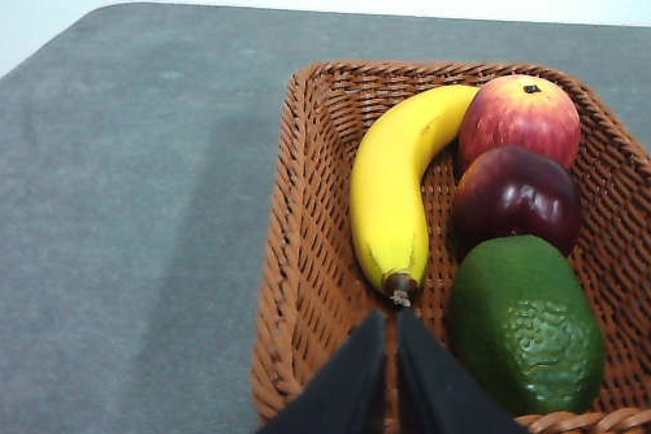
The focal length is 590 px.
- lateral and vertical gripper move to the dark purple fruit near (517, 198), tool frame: Right 2.3 inches / down 1.2 inches.
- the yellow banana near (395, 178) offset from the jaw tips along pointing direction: 7.0 inches.
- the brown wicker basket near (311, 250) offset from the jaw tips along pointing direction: 4.6 inches.
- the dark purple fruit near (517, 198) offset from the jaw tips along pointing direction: 5.9 inches.
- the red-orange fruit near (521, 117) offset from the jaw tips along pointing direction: 8.3 inches.
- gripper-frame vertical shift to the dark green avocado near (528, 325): Down 2.0 inches.
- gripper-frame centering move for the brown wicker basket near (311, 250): Left 1.4 inches / down 1.6 inches.
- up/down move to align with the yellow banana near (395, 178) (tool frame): Down 1.2 inches.
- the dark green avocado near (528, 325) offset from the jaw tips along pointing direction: 2.9 inches.
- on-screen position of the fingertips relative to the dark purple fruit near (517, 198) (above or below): Below.
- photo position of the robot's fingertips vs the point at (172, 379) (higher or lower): Higher.
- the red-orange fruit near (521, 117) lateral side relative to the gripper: Right.
